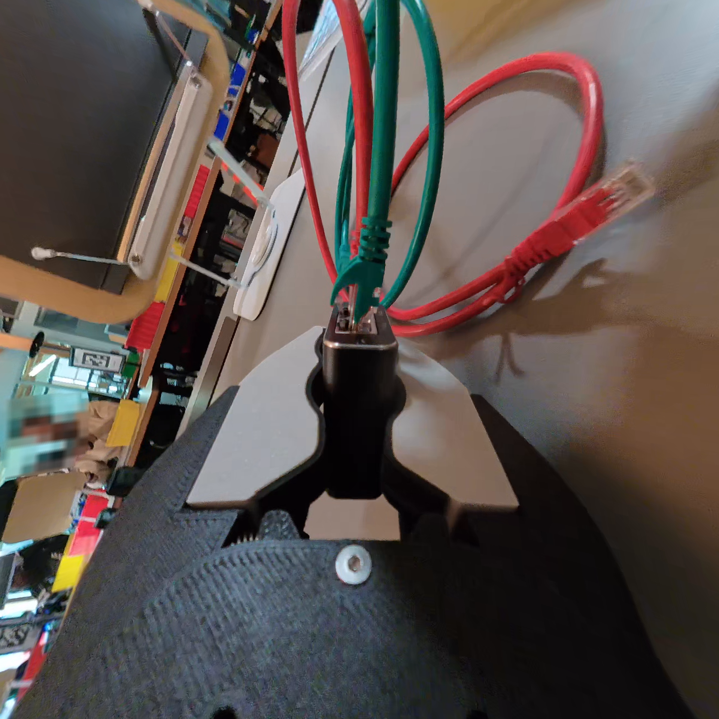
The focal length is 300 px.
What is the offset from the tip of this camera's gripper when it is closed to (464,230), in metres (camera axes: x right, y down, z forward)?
(0.058, -0.060, 0.018)

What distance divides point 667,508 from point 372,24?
0.551ft

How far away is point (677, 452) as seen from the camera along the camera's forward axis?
8.1 centimetres

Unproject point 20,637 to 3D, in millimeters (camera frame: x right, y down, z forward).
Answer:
(-2474, 2031, 2201)

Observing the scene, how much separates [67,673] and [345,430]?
66 mm

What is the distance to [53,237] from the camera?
301 mm

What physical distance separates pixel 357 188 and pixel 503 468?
0.09 metres

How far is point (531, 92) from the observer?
152mm

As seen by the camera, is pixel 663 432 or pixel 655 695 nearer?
pixel 655 695

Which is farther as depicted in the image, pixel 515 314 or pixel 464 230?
pixel 464 230

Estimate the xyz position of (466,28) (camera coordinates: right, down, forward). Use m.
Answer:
(0.075, -0.230, 0.210)

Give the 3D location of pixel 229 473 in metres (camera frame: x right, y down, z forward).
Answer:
(-0.030, 0.026, 0.069)

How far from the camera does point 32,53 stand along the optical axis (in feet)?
0.94

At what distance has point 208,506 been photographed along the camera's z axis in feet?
0.21

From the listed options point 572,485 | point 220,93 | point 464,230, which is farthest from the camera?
point 220,93

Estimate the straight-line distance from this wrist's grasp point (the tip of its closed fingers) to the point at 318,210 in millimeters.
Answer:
98

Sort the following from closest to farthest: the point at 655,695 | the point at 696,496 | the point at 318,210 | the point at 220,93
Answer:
the point at 655,695
the point at 696,496
the point at 318,210
the point at 220,93

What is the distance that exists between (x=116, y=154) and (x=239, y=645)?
16.76 inches

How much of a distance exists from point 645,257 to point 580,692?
116 mm

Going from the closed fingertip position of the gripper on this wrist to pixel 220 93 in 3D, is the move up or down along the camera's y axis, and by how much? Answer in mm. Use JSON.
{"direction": "up", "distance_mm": 279}

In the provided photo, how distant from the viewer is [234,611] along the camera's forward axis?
0.147 ft

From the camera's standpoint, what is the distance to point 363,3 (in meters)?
0.41

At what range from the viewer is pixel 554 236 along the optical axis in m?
0.11

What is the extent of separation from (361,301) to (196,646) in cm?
8.4

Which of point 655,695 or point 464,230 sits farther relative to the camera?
point 464,230

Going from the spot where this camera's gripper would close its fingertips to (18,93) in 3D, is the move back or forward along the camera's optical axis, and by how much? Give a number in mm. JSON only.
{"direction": "forward", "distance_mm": 145}

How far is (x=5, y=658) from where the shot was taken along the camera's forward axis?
2.45 meters
